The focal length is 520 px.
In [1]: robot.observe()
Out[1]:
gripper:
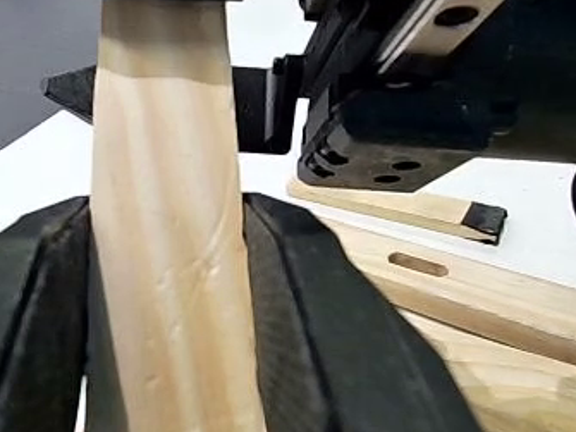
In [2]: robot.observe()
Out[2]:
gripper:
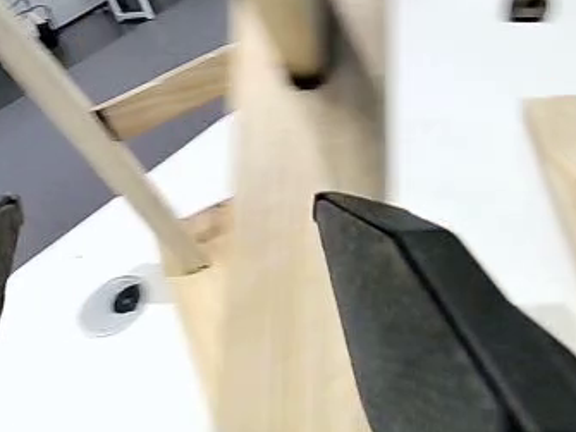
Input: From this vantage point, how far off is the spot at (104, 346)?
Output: 15.0 inches
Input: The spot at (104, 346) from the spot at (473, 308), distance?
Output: 14.3 inches
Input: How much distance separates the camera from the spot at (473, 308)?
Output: 2.5 inches
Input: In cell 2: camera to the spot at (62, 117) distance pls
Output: 12.0 inches
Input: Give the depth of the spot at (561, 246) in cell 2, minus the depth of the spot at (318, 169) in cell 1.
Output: 7.5 inches
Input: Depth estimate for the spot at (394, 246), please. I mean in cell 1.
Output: 13.4 inches
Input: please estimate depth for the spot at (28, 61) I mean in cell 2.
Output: 11.1 inches
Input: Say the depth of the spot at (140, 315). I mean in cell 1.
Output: 3.4 inches
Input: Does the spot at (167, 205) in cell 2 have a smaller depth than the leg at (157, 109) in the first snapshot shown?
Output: no
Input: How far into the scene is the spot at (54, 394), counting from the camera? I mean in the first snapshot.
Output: 2.6 inches
